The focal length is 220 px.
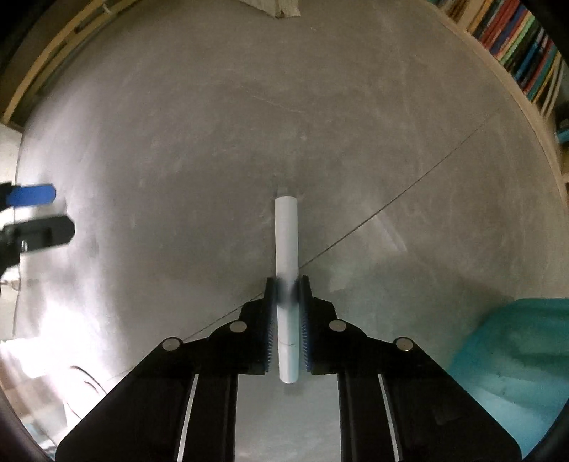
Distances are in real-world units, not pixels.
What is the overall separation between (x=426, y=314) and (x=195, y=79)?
234 millimetres

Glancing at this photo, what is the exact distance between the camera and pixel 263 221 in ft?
0.38

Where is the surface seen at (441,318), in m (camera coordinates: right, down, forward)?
(0.107, 0.060, 0.113)

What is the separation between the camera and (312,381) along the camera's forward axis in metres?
0.12

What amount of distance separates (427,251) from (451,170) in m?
0.06

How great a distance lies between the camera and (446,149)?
4.65 inches

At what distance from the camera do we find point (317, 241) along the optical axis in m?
0.12

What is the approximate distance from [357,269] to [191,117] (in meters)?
0.14

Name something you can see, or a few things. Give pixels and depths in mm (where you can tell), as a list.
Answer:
- teal trash bin (512, 359)
- white paper tube (286, 245): 114 mm

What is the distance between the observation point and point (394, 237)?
4.57 inches

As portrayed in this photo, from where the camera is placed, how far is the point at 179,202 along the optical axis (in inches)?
4.66

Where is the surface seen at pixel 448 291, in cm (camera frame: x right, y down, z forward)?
(11.0, 4.1, 11.4)

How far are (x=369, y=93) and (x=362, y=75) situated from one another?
1.9 centimetres

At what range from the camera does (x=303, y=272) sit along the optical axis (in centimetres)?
11.9

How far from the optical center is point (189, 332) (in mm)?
113
